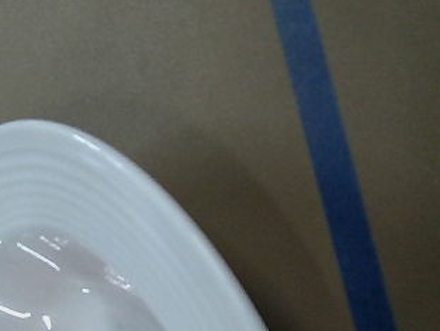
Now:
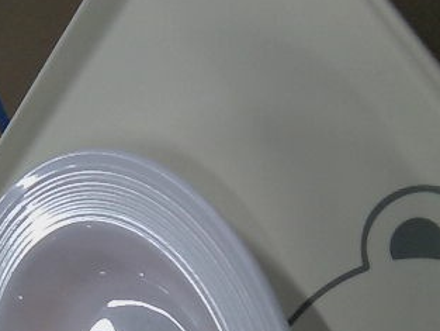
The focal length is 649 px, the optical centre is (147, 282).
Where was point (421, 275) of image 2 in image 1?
out of view
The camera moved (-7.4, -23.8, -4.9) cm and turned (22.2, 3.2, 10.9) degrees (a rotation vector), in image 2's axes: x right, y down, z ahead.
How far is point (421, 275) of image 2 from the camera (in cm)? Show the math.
Same point in image 1: out of view, so can't triangulate
Estimated depth ~ 19.5 cm
